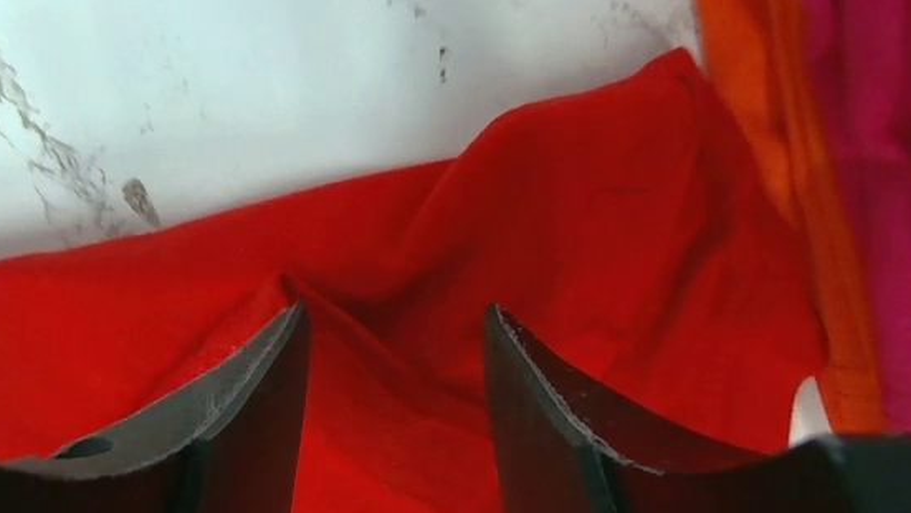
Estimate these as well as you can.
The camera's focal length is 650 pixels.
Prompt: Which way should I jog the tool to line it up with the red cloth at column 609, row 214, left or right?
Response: Right.

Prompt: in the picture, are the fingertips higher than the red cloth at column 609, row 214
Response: No.

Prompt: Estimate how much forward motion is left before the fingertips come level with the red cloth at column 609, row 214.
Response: Approximately 1.0 inches.

